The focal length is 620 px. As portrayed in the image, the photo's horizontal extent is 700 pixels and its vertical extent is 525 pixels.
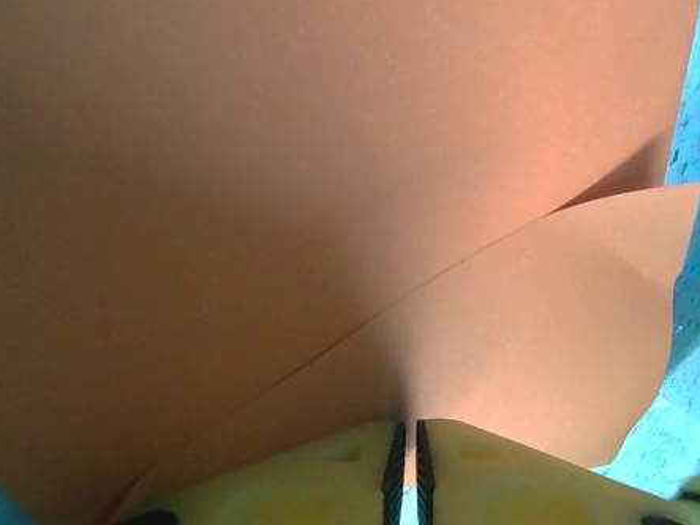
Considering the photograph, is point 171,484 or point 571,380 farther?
point 571,380

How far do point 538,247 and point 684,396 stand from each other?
0.496 feet

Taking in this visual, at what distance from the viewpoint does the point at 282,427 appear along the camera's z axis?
75 mm

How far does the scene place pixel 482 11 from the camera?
2.56 inches

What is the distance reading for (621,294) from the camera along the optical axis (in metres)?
0.108

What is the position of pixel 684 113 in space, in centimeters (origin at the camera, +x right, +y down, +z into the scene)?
(6.3, -2.8, 10.8)

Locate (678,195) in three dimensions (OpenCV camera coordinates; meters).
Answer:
(0.057, -0.012, 0.102)

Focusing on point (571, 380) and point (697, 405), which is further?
point (697, 405)

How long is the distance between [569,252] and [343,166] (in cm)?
4.7

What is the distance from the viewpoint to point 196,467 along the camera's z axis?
70 millimetres

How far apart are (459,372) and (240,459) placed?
3.4 cm

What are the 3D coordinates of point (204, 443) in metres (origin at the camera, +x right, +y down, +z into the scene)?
(-0.016, 0.019, 0.069)

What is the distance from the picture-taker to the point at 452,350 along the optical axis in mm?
88

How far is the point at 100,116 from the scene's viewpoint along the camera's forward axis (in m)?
0.047

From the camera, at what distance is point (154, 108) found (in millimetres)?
50

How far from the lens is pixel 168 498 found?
0.227 feet

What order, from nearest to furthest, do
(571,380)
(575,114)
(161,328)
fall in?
(161,328), (575,114), (571,380)

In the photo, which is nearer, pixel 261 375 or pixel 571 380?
pixel 261 375

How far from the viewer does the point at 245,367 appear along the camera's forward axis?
6.8 centimetres

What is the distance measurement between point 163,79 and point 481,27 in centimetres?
3.6

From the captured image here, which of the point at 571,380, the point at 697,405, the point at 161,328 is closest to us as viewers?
the point at 161,328

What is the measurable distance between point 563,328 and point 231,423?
0.195 ft

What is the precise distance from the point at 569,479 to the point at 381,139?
0.143 feet
